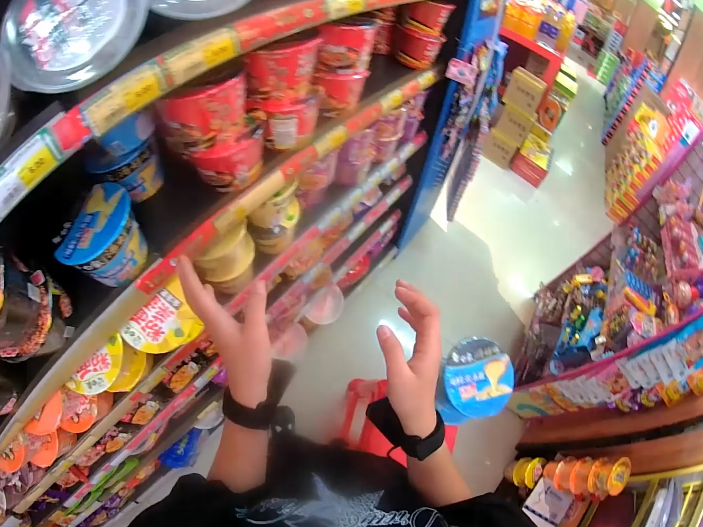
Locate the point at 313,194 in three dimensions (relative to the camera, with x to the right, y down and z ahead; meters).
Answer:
(-0.090, -0.168, 0.771)

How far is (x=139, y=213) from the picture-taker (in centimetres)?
46.5

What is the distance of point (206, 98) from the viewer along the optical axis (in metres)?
0.301

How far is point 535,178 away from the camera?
6.843ft

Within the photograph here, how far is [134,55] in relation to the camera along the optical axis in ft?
0.683

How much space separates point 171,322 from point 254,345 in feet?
0.829

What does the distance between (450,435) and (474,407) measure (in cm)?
60.0

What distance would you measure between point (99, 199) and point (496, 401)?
683 millimetres

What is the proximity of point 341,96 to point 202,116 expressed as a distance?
0.295m

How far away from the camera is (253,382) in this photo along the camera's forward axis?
28.0 cm

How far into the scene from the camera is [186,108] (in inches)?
12.31

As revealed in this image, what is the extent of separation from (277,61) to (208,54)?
0.132 meters

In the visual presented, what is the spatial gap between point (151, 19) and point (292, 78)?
24.3 cm

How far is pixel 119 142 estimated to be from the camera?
1.188ft

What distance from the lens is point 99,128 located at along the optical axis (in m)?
0.214

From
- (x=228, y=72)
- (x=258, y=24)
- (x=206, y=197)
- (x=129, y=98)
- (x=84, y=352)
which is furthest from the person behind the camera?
(x=206, y=197)

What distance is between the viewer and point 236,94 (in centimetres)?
34.7

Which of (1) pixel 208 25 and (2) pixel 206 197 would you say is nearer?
(1) pixel 208 25

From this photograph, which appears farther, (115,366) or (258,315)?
(115,366)

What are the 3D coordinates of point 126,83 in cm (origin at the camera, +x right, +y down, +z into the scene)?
(-20.5, -17.2, 21.5)

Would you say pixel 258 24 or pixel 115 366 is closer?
pixel 258 24

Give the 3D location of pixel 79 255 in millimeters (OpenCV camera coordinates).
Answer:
(-335, -10, 298)

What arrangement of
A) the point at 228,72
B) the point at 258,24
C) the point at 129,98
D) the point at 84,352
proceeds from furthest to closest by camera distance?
the point at 84,352 > the point at 228,72 > the point at 258,24 > the point at 129,98
